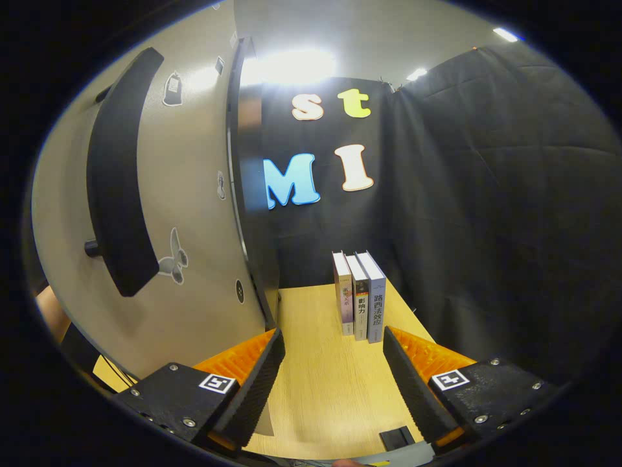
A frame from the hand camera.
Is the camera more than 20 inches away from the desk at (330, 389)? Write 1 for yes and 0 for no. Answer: 0
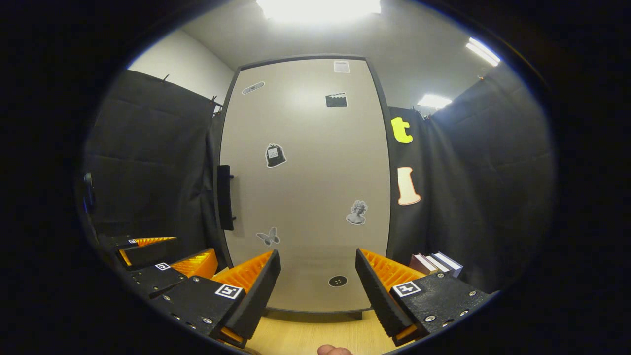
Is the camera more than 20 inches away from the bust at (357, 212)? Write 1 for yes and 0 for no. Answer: 0
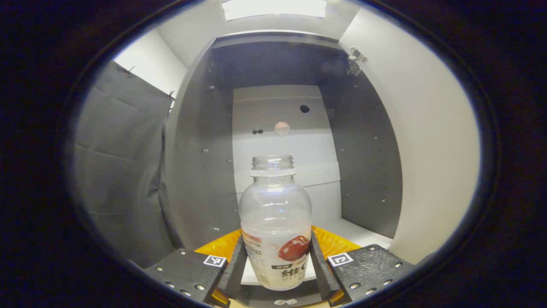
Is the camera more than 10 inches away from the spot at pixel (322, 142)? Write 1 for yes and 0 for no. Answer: 1
